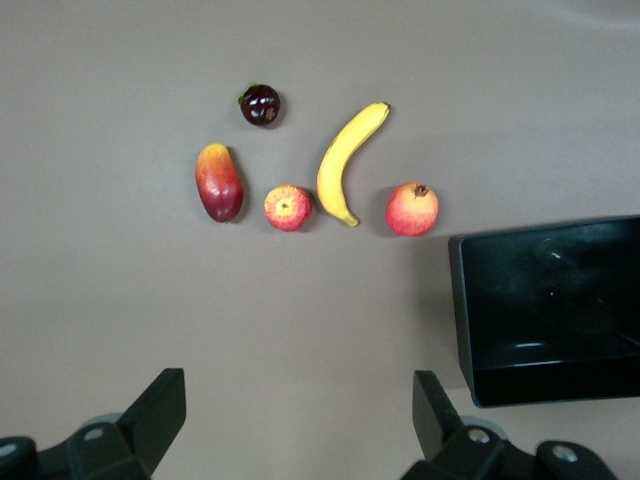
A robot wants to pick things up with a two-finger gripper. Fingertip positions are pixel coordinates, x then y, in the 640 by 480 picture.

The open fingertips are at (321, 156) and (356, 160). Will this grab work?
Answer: Yes

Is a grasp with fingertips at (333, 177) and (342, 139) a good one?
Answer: No

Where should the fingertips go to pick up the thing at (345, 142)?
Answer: [[319, 154], [356, 163]]

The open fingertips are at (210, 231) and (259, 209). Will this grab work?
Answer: No

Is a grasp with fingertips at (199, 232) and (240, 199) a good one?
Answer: No

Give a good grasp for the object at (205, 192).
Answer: [[196, 195], [247, 176]]

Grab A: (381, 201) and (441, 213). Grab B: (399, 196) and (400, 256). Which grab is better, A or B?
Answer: A

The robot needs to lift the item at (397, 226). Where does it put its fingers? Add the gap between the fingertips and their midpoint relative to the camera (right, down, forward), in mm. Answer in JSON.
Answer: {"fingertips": [[408, 240], [413, 179]], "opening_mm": 90, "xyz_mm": [129, -50, 570]}

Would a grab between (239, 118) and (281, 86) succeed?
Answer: Yes

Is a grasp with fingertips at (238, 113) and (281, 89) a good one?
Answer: Yes

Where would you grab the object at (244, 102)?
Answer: [[244, 126], [281, 88]]

